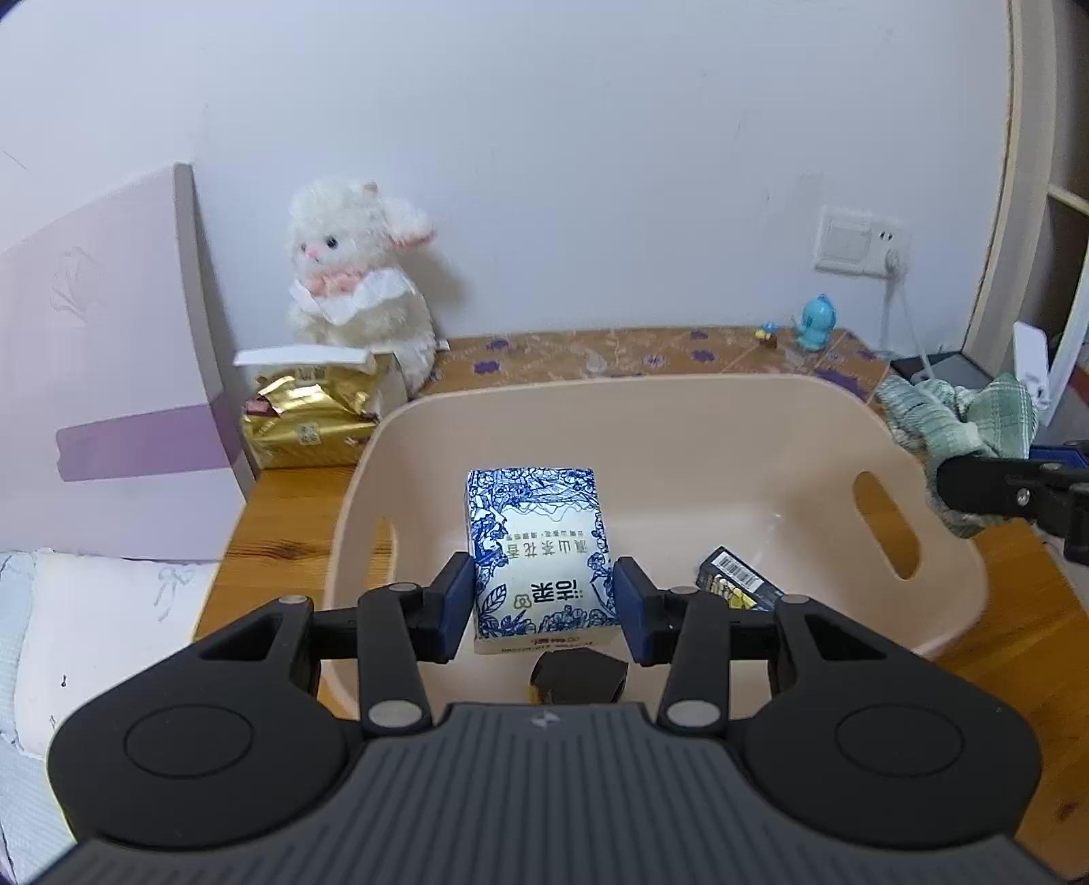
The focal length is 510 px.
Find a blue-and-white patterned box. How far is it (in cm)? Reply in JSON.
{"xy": [538, 552], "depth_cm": 15.6}
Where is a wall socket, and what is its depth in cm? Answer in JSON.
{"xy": [861, 241], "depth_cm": 56.3}
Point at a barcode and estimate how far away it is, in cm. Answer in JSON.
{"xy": [735, 570], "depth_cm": 29.3}
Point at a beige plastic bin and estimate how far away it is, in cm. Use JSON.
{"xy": [783, 409], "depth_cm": 31.4}
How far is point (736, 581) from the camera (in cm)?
28.9
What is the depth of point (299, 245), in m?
0.426
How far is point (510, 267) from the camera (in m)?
0.572
